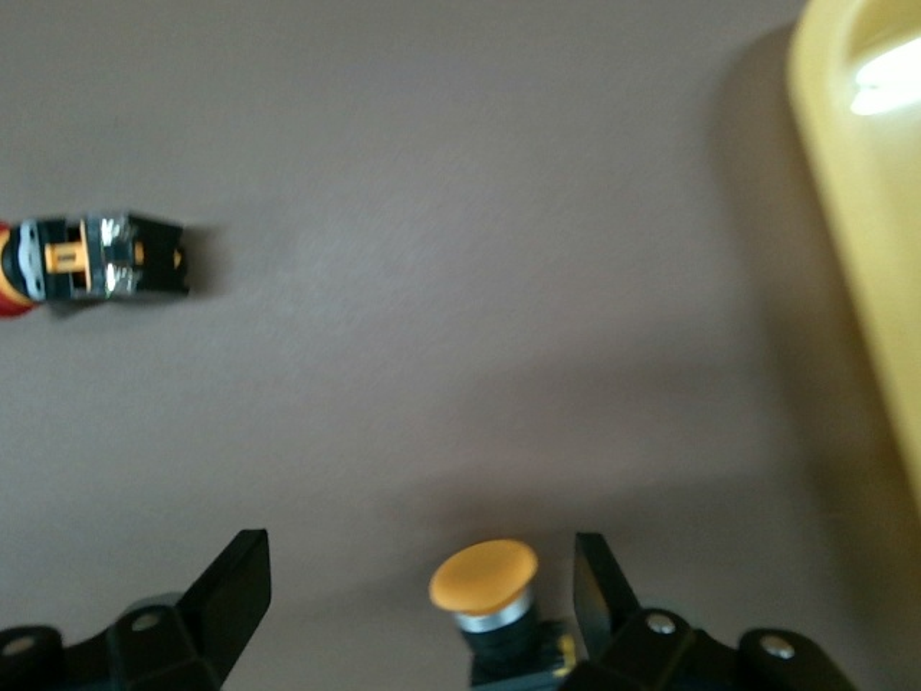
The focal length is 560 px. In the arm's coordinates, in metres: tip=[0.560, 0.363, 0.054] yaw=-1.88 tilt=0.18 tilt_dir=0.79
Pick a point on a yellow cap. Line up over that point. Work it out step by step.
Yellow cap: at (485, 576)
Going straight down, the gripper lands at: (458, 494)
Offset right in the image: about 0.013 m
Offset up in the image: about -0.023 m
Image right, in the arm's axes = (cos(yaw), sin(yaw)) = (cos(-1.88), sin(-1.88)) = (-0.304, -0.953)
Image up, in the arm's axes = (-sin(yaw), cos(yaw)) = (0.953, -0.304)
Move = offset right * image right + offset up * image up = 0.013 * (-0.304, -0.953) + (-0.023) * (0.953, -0.304) = (-0.026, -0.005) m
Target = tip + move = (0.560, 0.363) + (-0.026, -0.005) = (0.534, 0.358) m
Length of the move = sqrt((-0.026)^2 + (-0.005)^2) = 0.026 m
Already lined up (within 0.02 m)? 0.026 >= 0.02, so no
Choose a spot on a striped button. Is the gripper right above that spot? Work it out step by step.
Striped button: at (87, 259)
Going straight down, the gripper lands at: (458, 494)
Offset right in the image: about -0.126 m
Offset up in the image: about 0.091 m
Image right, in the arm's axes = (cos(yaw), sin(yaw)) = (cos(-1.88), sin(-1.88)) = (-0.304, -0.953)
Image up, in the arm's axes = (-sin(yaw), cos(yaw)) = (0.953, -0.304)
Move = offset right * image right + offset up * image up = -0.126 * (-0.304, -0.953) + 0.091 * (0.953, -0.304) = (0.125, 0.092) m
Target = tip + move = (0.560, 0.363) + (0.125, 0.092) = (0.685, 0.455) m
Length of the move = sqrt(0.125^2 + 0.092^2) = 0.155 m
Lined up (within 0.02 m)? 0.155 >= 0.02, so no
